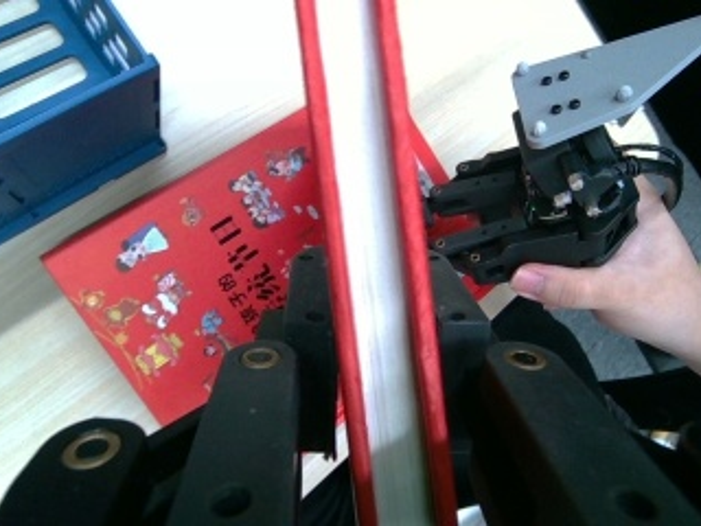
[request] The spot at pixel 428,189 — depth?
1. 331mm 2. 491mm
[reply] 1
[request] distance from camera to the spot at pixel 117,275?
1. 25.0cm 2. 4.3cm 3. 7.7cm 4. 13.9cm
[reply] 1
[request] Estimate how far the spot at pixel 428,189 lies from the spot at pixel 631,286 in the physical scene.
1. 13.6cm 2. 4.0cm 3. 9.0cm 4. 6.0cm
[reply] 1
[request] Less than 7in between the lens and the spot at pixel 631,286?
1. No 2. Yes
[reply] 1
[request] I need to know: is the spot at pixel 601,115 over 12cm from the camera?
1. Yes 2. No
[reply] 1
